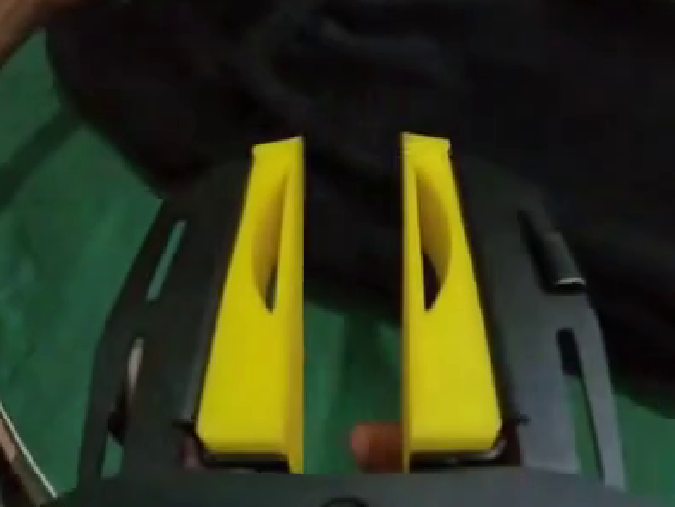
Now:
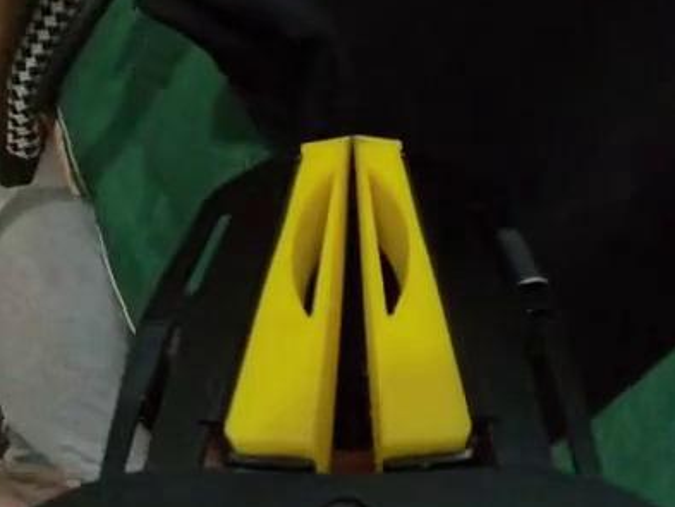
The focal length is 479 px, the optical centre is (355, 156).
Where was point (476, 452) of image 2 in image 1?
on the gripper
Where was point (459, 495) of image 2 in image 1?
on the gripper
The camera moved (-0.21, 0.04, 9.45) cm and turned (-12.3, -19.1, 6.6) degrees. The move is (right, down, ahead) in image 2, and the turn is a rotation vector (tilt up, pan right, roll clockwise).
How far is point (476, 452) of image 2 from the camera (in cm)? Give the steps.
Match in image 1: it moves with the camera, so can't triangulate
Estimated depth ≈ 6.0 cm
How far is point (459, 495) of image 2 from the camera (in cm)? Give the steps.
Match in image 1: it moves with the camera, so can't triangulate
Estimated depth ≈ 4.6 cm
